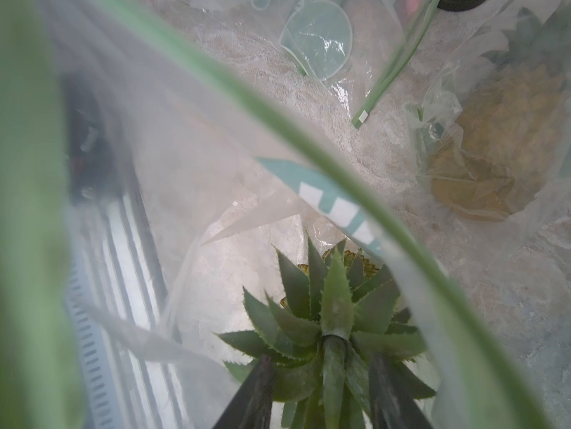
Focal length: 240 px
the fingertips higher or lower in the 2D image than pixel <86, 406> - higher
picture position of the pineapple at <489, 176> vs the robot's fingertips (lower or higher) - higher
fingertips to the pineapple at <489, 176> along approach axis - 15.8 centimetres
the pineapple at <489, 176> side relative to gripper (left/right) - right
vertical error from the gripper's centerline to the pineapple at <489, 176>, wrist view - 2.8 centimetres up
